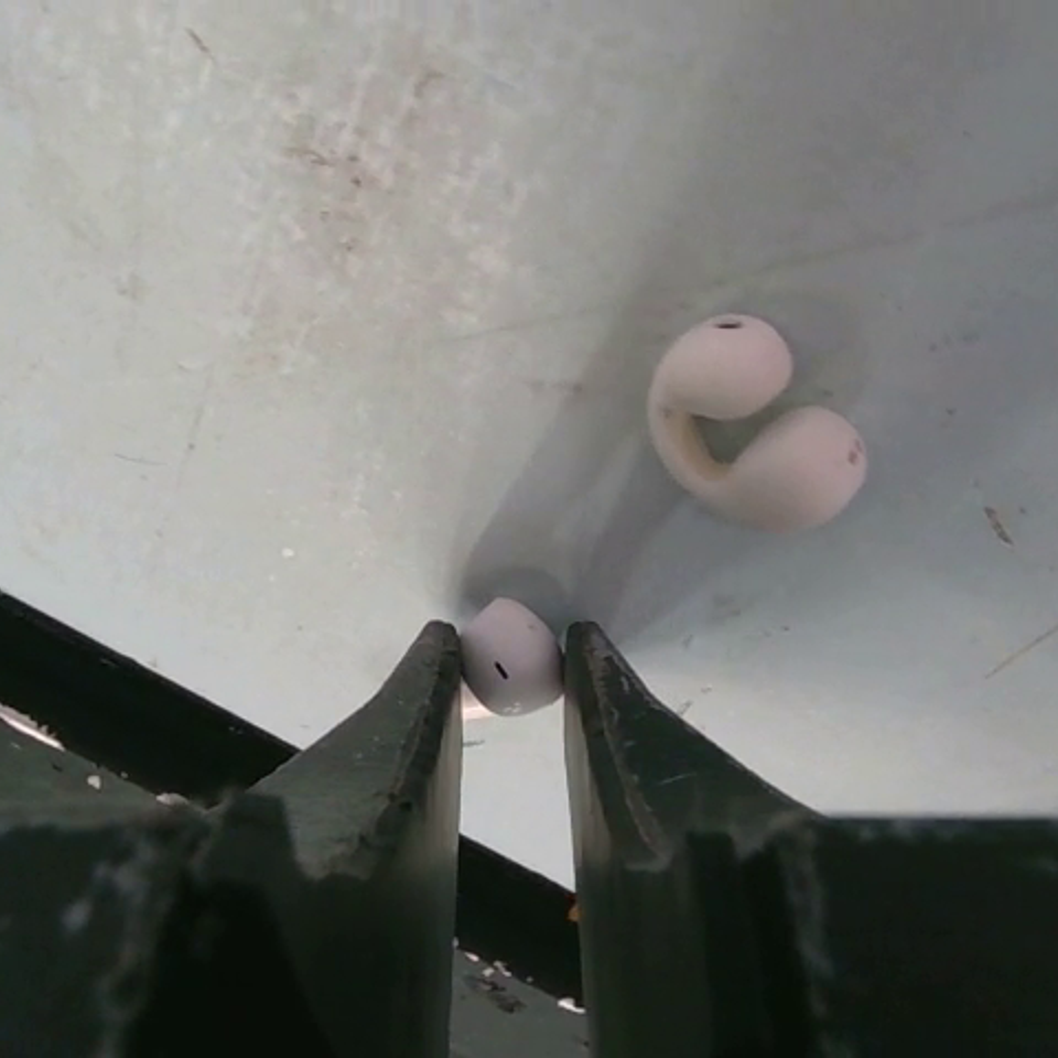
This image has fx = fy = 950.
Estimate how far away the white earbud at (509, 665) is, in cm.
14.6
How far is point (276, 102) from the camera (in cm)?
11.0
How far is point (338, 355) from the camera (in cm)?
12.9
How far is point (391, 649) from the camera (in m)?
0.162
